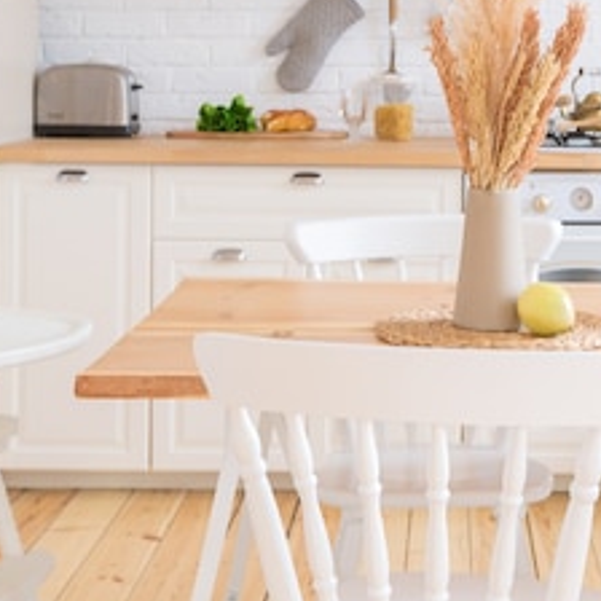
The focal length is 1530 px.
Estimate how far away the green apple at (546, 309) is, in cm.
214.5
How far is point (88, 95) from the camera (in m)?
4.301
